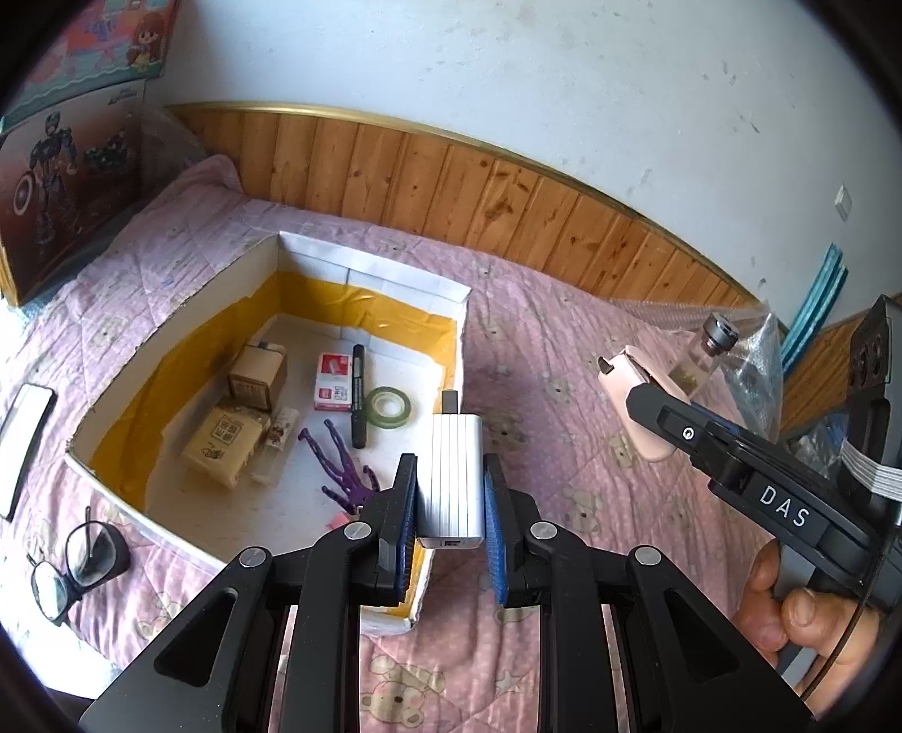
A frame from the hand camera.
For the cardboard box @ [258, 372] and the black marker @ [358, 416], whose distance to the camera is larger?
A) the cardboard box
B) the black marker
B
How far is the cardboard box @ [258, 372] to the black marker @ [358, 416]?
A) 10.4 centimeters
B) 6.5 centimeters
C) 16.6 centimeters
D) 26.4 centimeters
A
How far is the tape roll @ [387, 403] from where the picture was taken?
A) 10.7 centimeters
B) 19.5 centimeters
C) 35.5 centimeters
C
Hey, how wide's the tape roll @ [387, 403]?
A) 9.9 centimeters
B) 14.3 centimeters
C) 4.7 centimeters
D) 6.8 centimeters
C
